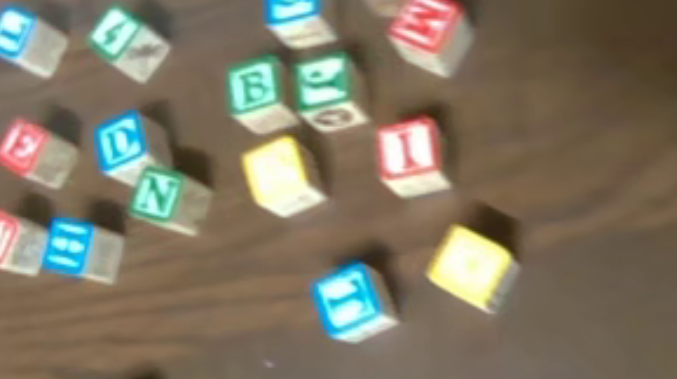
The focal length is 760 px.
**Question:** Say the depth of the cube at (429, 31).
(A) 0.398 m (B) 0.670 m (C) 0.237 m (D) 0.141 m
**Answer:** A

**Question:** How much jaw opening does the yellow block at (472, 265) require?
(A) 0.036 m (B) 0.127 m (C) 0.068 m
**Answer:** A

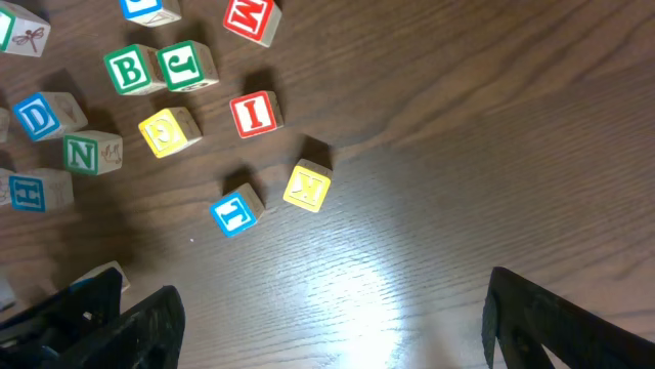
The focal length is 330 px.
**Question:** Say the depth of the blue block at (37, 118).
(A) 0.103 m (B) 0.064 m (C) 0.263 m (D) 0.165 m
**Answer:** C

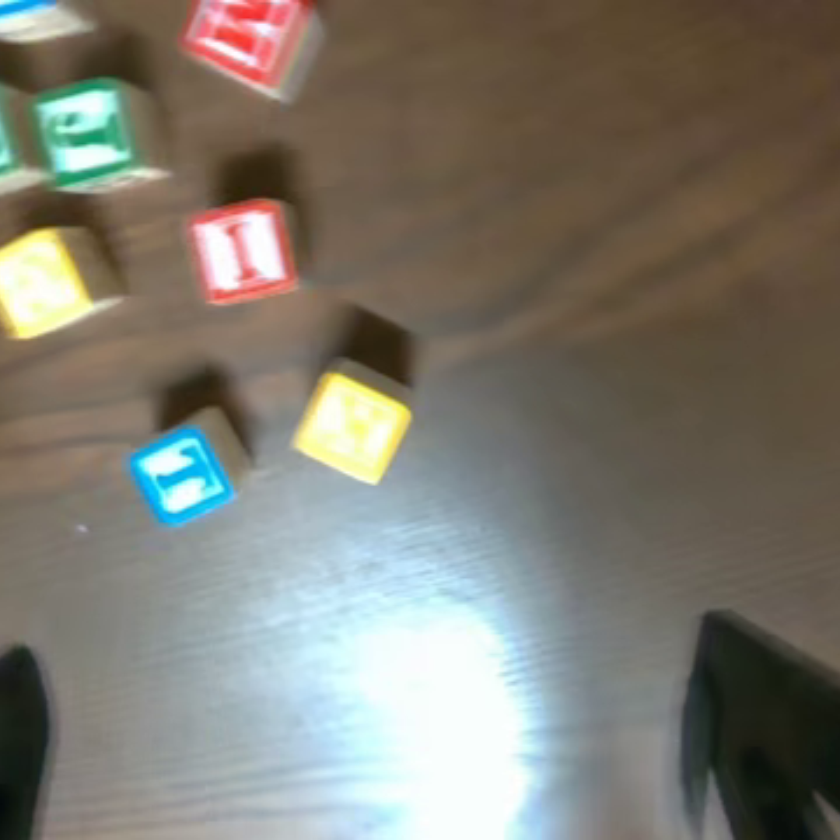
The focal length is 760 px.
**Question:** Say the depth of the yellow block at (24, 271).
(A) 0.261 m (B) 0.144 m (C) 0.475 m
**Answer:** A

